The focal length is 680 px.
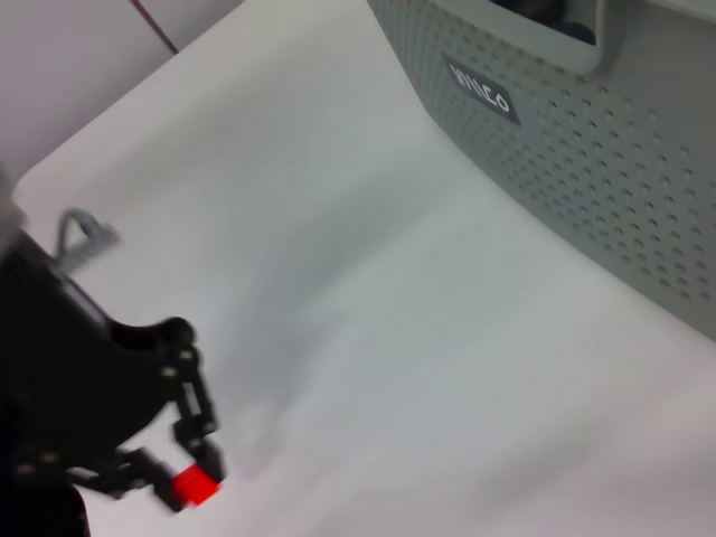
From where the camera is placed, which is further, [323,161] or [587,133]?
[323,161]

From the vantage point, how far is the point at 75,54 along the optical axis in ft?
2.303

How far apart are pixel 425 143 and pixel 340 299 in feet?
0.409

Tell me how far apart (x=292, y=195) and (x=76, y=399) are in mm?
266

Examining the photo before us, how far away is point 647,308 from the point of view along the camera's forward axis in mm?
320

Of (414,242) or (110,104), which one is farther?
(110,104)

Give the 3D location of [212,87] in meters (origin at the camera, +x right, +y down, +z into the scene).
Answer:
(-0.143, -0.172, 0.638)

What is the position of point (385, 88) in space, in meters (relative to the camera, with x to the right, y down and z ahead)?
(0.016, -0.138, 0.514)

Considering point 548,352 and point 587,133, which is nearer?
point 587,133

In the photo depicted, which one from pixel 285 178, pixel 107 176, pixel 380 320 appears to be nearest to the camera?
pixel 380 320

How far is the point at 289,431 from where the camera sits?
0.378 meters

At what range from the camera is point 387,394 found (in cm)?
36.1

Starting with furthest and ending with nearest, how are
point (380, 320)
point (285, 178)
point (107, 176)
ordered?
point (107, 176) → point (285, 178) → point (380, 320)

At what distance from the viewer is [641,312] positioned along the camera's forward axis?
0.321m

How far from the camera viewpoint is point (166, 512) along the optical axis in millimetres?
385

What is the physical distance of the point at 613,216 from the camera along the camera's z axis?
0.278 m

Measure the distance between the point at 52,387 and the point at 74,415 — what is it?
16mm

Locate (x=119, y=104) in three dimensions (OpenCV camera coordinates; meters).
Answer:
(-0.254, -0.173, 0.707)

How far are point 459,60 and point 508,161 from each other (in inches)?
2.29

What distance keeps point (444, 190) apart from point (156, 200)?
0.890ft

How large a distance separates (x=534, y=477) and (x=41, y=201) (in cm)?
55.6

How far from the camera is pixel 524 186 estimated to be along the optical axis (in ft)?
1.119

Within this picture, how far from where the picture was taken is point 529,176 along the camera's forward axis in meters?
0.324
